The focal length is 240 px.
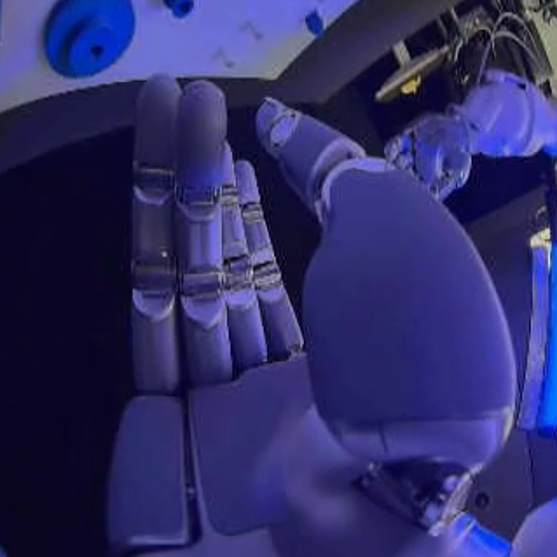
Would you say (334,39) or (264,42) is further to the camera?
(334,39)

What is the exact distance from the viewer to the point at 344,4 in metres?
0.211

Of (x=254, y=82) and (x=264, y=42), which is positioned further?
(x=254, y=82)

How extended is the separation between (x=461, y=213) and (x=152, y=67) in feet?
10.043

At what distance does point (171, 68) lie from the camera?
0.180m

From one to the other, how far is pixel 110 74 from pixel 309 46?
297 millimetres

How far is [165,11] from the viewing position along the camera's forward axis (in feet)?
0.379

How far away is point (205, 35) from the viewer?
0.164 meters

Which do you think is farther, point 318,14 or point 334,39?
point 334,39

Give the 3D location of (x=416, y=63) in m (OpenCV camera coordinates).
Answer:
(0.865, -1.067, 1.035)

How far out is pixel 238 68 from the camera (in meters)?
0.251

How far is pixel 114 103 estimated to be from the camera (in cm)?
18.1

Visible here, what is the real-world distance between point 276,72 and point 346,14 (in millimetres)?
136

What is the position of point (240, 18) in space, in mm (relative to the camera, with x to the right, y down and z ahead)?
(-45, -196, 165)

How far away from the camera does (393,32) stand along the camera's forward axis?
37.4 centimetres

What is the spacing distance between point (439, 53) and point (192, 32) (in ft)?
5.284

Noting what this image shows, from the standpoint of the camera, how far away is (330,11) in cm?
21.7

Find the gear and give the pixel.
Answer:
(89, 28)
